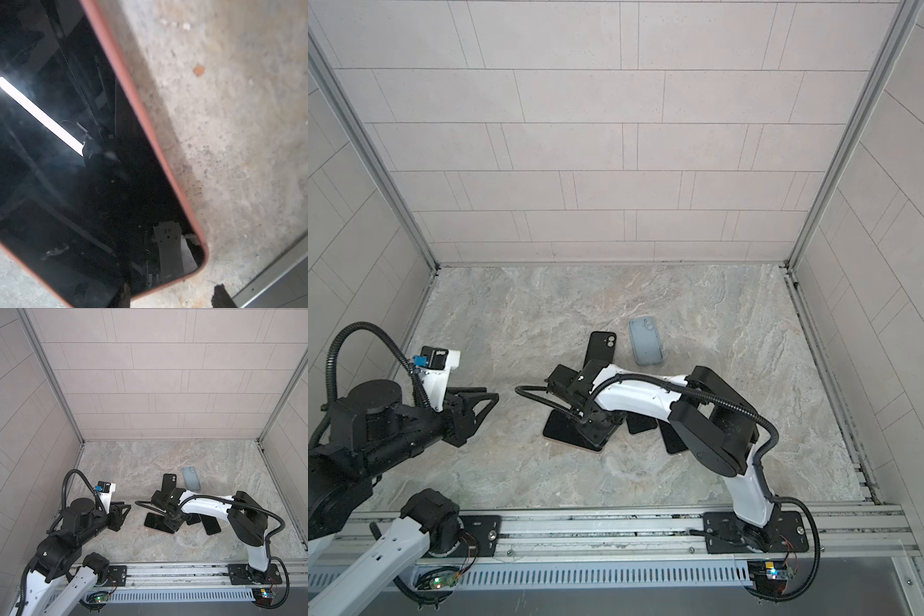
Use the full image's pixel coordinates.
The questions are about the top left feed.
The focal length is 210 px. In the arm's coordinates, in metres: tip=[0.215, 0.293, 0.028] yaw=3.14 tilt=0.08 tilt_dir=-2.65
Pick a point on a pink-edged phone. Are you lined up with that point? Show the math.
Pink-edged phone: pixel (26, 142)
Where the gripper would land: (162, 285)
Offset right in the image ≈ -0.046 m
Offset up in the image ≈ 0.068 m
Image right, in the arm's axes = (cos(yaw), sin(yaw)) = (cos(3.14), sin(3.14)) = (-1.000, 0.002)
Image up, in the arm's axes = (-sin(yaw), cos(yaw)) = (-0.002, -1.000)
Move = offset right × image right + offset up × image up = -0.046 × (-1.000, 0.002) + 0.068 × (-0.002, -1.000) = (0.046, -0.068) m
New position = tip + move = (0.215, 0.293) + (0.046, -0.068) = (0.261, 0.225) m
Length of the move = √(0.046² + (-0.068)²) = 0.082 m
Lined up (within 0.02 m)? 0.082 ≥ 0.02, so no
